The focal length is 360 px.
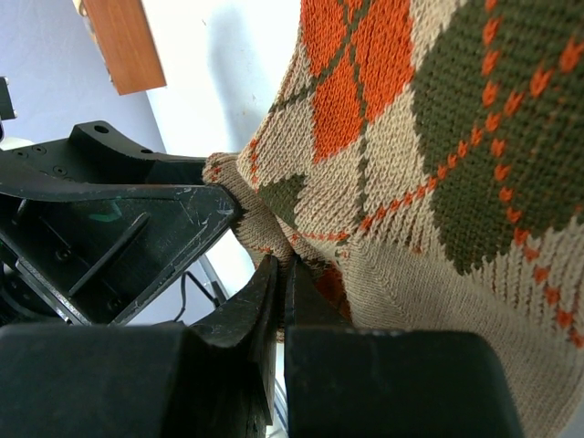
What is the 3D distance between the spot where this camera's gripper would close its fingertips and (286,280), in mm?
32

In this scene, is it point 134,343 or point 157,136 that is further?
point 157,136

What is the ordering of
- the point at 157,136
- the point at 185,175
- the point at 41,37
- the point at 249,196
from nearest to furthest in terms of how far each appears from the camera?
the point at 249,196, the point at 185,175, the point at 41,37, the point at 157,136

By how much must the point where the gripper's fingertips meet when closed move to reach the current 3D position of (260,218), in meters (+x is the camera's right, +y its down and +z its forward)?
(-0.010, -0.018, -0.011)

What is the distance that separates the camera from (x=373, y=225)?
0.294ft

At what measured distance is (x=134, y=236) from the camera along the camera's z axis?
0.147 metres

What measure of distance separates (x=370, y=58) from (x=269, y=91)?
74 mm

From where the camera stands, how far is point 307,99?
0.092 meters

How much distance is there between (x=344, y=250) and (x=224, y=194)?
5.5cm

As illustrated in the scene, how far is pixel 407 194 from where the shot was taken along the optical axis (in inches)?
3.15

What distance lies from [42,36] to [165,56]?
404 millimetres

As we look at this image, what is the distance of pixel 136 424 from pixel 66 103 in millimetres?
732

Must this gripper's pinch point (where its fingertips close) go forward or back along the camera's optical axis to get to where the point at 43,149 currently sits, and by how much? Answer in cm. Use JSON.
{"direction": "forward", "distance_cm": 3.4}

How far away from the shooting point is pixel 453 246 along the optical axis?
0.250 feet

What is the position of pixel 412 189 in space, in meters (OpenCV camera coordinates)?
(0.025, -0.006, 0.078)

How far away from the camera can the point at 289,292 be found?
3.94 inches

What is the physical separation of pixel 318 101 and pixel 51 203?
0.416ft

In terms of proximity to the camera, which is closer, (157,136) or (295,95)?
(295,95)

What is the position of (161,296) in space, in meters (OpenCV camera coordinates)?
(-0.323, 0.185, 0.839)

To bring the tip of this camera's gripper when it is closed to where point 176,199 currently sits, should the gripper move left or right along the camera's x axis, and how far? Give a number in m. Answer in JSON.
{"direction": "left", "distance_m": 0.041}

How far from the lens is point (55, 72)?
1.931ft

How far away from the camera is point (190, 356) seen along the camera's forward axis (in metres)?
0.035

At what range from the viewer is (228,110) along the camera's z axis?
8.03 inches

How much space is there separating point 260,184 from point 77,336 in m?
0.079

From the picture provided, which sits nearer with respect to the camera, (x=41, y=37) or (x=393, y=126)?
(x=393, y=126)

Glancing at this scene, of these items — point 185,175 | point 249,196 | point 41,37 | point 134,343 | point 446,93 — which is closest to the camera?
point 134,343

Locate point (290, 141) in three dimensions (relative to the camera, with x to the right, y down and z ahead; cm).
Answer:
(-0.2, -2.1, 10.0)
